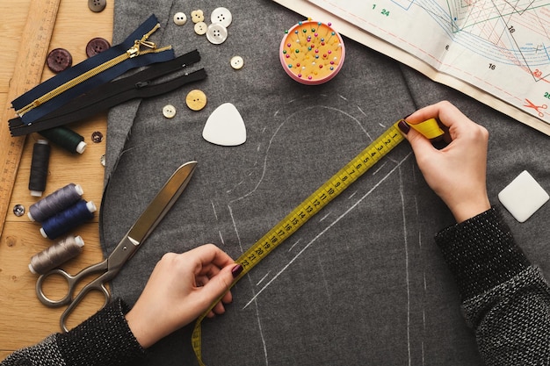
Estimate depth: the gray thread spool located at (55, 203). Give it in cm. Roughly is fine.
around 80 centimeters

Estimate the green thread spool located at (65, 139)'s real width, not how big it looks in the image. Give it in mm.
around 21 millimeters

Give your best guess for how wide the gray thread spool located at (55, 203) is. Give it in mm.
around 20 millimeters

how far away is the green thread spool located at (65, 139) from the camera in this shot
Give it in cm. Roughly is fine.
around 81 centimeters

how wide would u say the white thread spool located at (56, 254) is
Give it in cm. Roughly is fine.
around 2 centimeters

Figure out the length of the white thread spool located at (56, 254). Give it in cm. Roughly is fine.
around 6 centimeters

